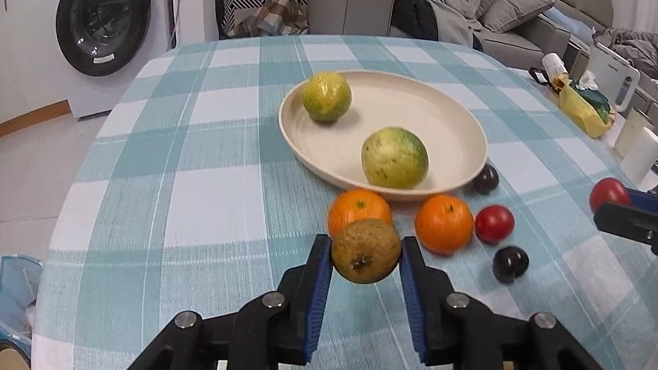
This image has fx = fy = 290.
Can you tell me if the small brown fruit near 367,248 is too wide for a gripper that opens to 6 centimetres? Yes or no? No
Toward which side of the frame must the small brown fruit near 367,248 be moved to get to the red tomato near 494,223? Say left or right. Right
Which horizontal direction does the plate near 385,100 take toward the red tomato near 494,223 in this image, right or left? Right
